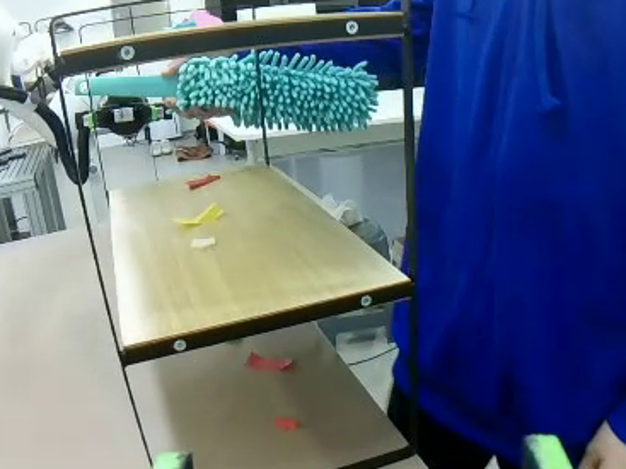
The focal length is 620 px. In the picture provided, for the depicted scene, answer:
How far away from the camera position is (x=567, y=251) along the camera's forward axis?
1.470 ft

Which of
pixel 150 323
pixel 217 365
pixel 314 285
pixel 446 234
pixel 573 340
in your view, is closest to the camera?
pixel 150 323

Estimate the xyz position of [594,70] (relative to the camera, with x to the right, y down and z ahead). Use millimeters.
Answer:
(196, -118, 391)

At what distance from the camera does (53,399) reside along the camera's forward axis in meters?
0.591

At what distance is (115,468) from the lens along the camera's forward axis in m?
0.492

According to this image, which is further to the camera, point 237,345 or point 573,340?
point 237,345

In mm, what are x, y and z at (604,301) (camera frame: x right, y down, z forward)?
(227, 49, 439)

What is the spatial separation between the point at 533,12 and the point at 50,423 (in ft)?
1.871

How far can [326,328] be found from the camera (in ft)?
7.551

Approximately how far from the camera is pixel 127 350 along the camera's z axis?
369 mm

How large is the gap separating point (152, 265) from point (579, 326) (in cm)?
34.9

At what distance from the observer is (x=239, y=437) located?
0.523 meters

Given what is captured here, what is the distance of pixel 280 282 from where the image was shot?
44.0 cm

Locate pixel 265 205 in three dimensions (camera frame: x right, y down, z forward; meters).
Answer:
(-0.048, -0.029, 0.612)

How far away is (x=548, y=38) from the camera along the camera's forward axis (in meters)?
0.412

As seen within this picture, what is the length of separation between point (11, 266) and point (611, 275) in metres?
0.911

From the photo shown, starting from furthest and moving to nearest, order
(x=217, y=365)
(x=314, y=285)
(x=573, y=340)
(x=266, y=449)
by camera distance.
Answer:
(x=217, y=365) > (x=266, y=449) > (x=573, y=340) > (x=314, y=285)

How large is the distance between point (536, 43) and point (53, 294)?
0.728 meters

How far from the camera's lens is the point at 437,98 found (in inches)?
22.08

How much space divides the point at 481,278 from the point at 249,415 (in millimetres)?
247

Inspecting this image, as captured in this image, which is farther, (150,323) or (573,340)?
(573,340)

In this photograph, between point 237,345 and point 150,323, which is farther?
point 237,345

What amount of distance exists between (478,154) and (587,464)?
28.3cm
